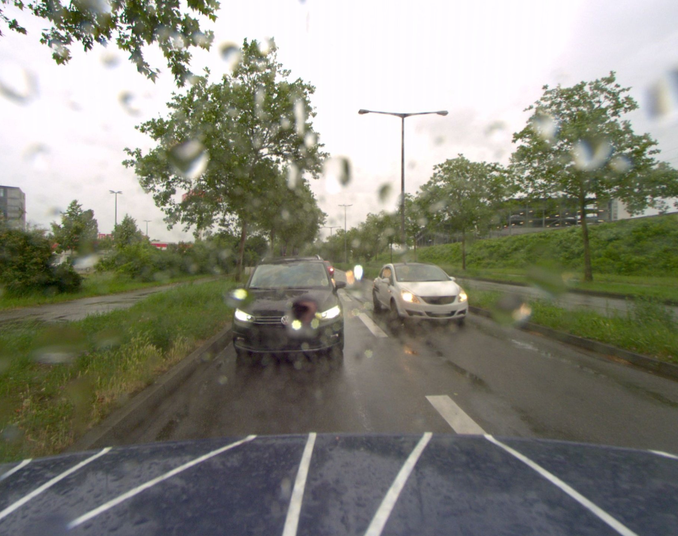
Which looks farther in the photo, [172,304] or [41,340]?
[172,304]

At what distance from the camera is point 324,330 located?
16.7 feet

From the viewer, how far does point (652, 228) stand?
107ft

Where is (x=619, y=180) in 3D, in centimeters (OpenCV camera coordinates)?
(1352, -427, 1777)

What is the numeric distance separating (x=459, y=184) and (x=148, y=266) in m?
25.8

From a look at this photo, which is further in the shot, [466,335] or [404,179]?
[404,179]

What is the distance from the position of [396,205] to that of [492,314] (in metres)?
41.8

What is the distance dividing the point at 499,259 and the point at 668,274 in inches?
1057

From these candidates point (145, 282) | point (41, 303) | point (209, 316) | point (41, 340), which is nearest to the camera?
point (41, 340)

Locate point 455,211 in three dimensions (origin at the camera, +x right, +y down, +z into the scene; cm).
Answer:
(1143, -572, 3532)

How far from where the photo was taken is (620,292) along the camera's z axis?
15241mm

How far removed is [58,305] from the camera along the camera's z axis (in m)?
12.1

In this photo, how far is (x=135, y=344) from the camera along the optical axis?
5.10 meters

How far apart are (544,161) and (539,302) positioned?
1352cm

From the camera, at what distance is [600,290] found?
16334mm

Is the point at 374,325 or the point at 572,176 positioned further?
the point at 572,176

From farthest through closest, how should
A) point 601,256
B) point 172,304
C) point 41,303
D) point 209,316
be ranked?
point 601,256, point 41,303, point 172,304, point 209,316

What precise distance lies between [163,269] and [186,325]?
20605 mm

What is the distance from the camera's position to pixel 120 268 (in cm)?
1952

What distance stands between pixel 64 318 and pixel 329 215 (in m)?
39.5

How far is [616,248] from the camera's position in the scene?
110 ft

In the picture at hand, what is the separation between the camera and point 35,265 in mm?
12886

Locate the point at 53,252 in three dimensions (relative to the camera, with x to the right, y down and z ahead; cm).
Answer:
(-1223, -64, 1361)
